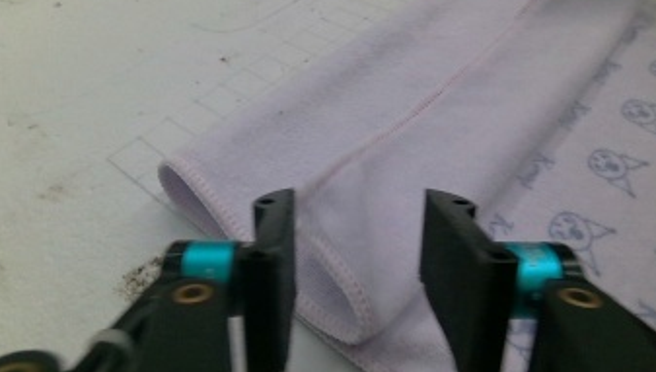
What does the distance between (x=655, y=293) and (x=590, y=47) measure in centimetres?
16.9

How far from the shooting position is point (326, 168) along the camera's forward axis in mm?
190

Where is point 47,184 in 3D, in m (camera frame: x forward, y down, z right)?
(0.200, -0.001, -0.135)

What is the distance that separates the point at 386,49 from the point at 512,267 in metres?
0.210

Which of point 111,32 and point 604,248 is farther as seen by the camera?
point 111,32

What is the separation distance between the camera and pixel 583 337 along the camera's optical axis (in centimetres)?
6.0

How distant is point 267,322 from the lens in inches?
3.01

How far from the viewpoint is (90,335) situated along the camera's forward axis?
15.2 cm

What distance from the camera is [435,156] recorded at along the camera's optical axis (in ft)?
0.663

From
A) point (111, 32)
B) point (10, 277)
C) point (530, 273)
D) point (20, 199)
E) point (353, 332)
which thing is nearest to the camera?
point (530, 273)

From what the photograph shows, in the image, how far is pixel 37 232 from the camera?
0.594 ft

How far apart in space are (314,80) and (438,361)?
0.511 feet

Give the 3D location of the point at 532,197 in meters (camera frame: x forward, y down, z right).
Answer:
(0.199, 0.006, 0.096)

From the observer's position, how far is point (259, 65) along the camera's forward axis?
0.267 meters

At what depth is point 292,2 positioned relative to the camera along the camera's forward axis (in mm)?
320

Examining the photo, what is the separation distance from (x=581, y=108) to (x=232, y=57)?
210mm

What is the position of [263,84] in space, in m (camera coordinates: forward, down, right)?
(0.254, -0.060, -0.039)

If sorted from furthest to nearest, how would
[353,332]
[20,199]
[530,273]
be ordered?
[20,199], [353,332], [530,273]

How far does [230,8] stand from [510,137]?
0.218 meters

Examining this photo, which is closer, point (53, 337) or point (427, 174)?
point (53, 337)

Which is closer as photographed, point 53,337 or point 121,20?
point 53,337

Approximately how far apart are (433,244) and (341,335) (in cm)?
6.0

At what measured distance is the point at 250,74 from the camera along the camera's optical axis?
0.260 m
